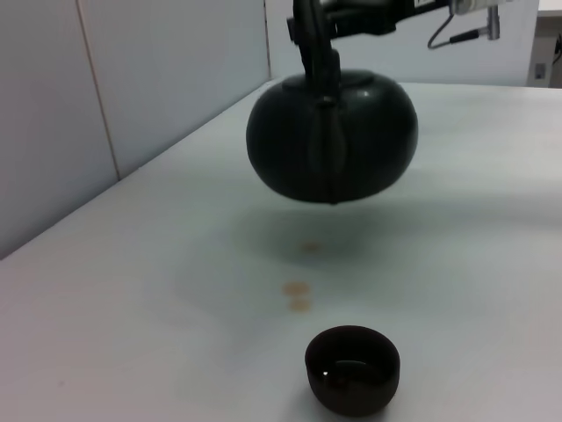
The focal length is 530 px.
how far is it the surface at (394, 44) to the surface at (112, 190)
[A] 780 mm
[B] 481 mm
[B]
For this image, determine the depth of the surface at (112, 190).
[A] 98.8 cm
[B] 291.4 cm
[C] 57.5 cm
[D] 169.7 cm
[C]
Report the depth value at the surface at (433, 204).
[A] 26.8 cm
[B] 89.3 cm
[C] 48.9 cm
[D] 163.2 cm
[C]
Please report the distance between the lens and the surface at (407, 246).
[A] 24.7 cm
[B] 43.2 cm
[B]
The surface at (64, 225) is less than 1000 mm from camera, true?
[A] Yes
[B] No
[A]
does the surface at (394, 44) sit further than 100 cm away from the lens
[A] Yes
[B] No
[B]
